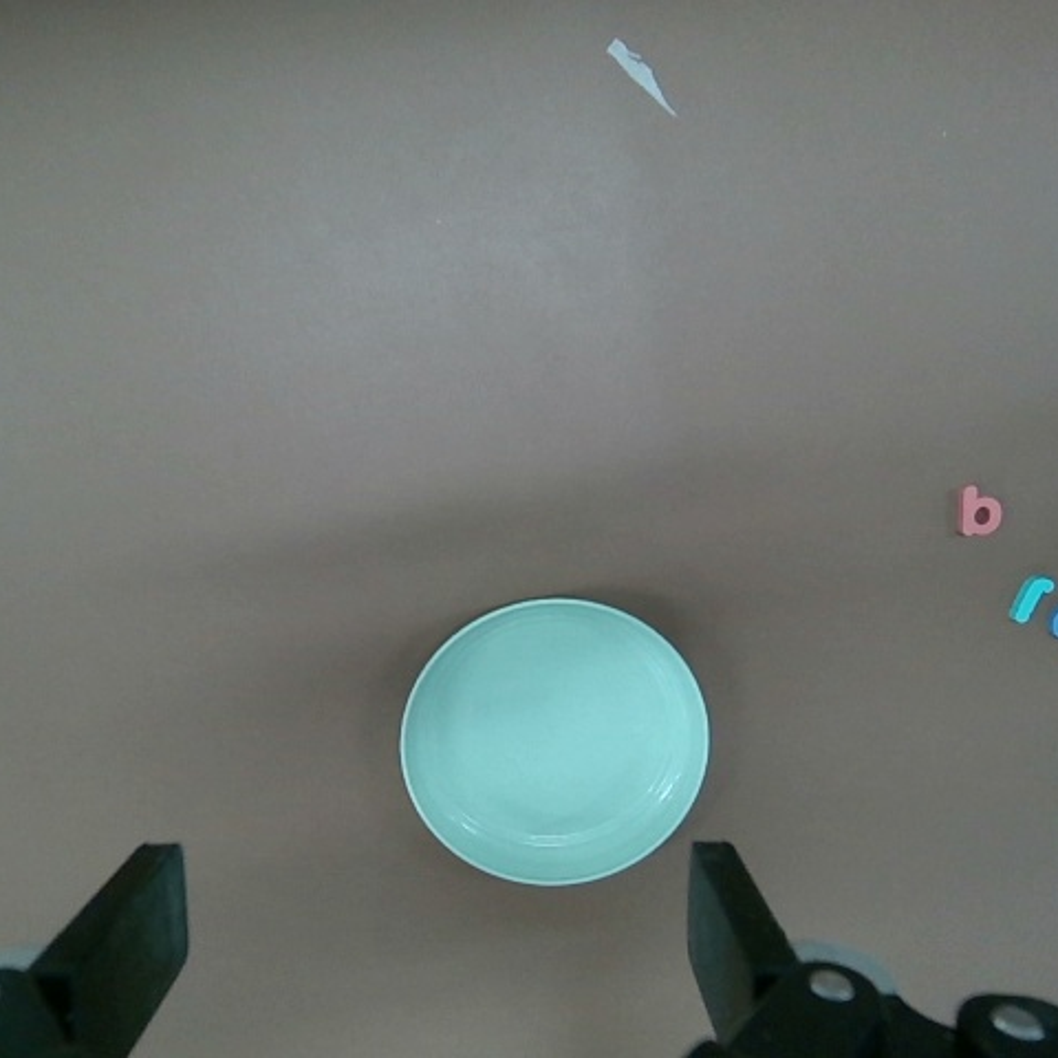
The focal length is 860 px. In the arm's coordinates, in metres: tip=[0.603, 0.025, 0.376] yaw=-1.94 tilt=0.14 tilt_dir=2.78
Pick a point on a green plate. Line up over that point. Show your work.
Green plate: pixel (554, 737)
Spot straight below the gripper: (476, 498)
Offset right in the image ≈ 0.049 m
Offset up in the image ≈ -0.159 m
Image right, in the arm's axes = (cos(yaw), sin(yaw)) = (cos(-1.94), sin(-1.94)) = (-0.361, -0.933)
Image up, in the arm's axes = (-sin(yaw), cos(yaw)) = (0.933, -0.361)
Move = offset right × image right + offset up × image up = 0.049 × (-0.361, -0.933) + (-0.159) × (0.933, -0.361) = (-0.166, 0.012) m
Target = tip + move = (0.603, 0.025) + (-0.166, 0.012) = (0.437, 0.037) m
Length of the move = √((-0.166)² + 0.012²) = 0.166 m
Lined up before the move (within 0.02 m)? 0.166 ≥ 0.02, so no
